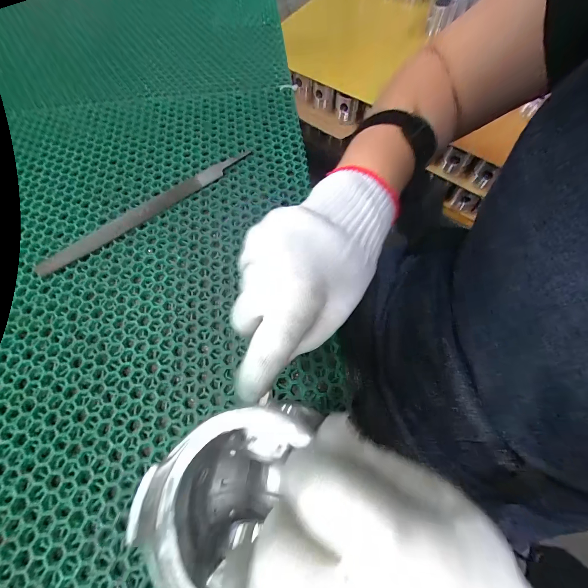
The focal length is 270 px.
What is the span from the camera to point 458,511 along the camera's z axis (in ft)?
0.339

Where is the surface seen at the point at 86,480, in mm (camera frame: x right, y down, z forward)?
(-148, 132, 192)

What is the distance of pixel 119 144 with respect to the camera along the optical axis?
0.314 meters

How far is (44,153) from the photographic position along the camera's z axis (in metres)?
0.313

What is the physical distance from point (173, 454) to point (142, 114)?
382mm

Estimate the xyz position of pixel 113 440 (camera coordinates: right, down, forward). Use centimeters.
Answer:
(-13.5, 10.9, 20.2)

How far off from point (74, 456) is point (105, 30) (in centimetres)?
56.4

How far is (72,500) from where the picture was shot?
0.616 feet

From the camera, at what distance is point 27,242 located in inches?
10.48

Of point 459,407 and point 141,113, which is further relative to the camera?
point 141,113

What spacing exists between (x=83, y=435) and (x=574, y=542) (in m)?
0.482

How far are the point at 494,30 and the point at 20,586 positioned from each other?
1.614 ft

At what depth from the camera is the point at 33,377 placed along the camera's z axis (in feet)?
0.718

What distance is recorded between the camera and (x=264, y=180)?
29.7 cm

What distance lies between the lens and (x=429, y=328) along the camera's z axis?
29.5 centimetres

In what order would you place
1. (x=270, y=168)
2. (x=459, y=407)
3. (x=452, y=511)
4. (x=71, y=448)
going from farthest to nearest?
(x=270, y=168) → (x=459, y=407) → (x=71, y=448) → (x=452, y=511)

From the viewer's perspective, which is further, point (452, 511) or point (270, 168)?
point (270, 168)

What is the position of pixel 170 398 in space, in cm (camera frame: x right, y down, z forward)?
(-9.7, 8.2, 21.3)

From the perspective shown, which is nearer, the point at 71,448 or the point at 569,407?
the point at 569,407

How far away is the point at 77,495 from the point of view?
189 millimetres

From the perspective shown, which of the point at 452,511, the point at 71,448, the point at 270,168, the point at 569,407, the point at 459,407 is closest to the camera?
the point at 452,511

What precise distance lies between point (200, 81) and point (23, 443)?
437 mm

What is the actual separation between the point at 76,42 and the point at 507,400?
683mm
